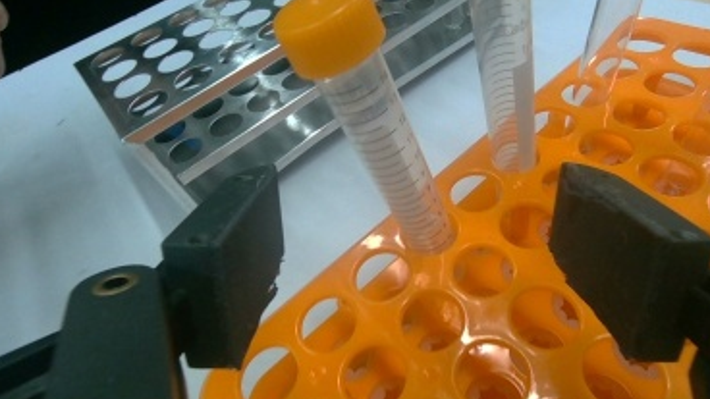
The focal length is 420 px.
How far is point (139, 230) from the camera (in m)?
0.242
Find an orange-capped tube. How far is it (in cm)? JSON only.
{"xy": [328, 27], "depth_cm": 7.8}
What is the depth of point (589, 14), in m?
0.291
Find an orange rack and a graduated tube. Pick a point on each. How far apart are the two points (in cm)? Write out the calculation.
Orange rack: pixel (452, 338), depth ≈ 12.1 cm
Graduated tube: pixel (491, 16), depth ≈ 11.2 cm
Difference across the image ≈ 9.0 cm
Depth difference = 12.1 - 11.2 = 0.9 cm
Total distance = √(difference across the image² + depth difference²) = √(9.0² + 0.9²) = 9.0 cm
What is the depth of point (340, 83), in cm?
8.8
